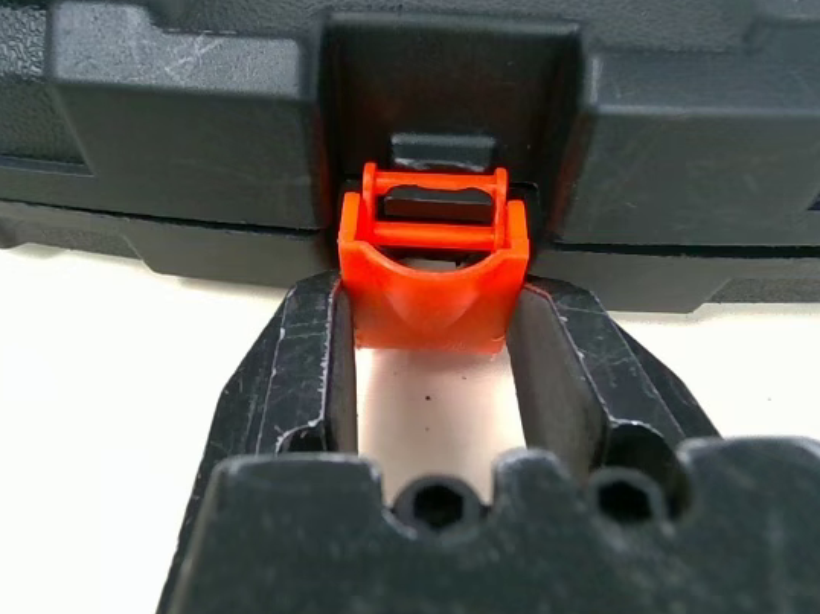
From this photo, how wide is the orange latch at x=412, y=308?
Around 1.1 in, I'd say.
